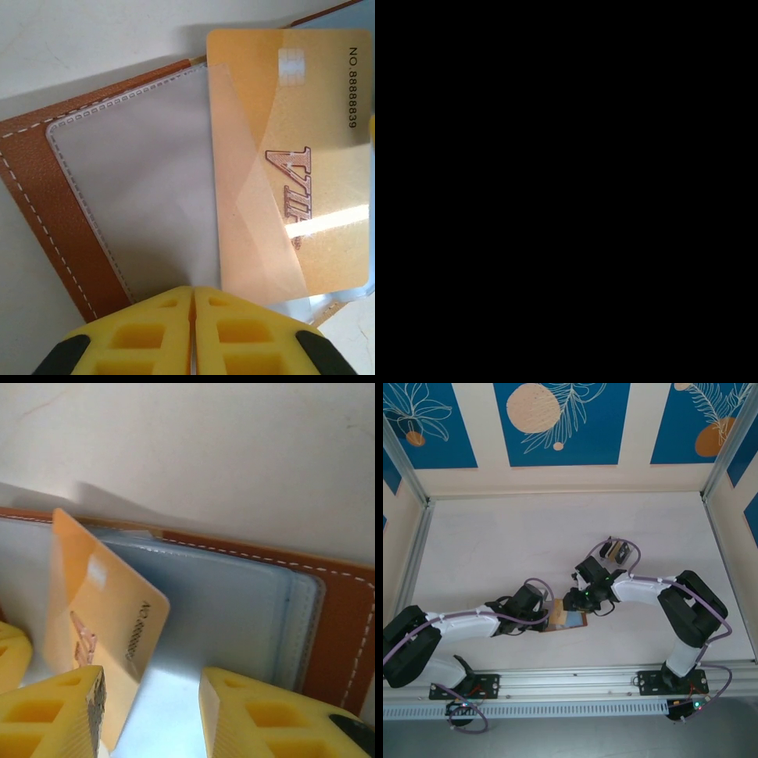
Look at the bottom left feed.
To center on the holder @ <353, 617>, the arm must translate right.
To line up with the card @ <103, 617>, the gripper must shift left.
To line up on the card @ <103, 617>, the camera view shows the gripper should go up.
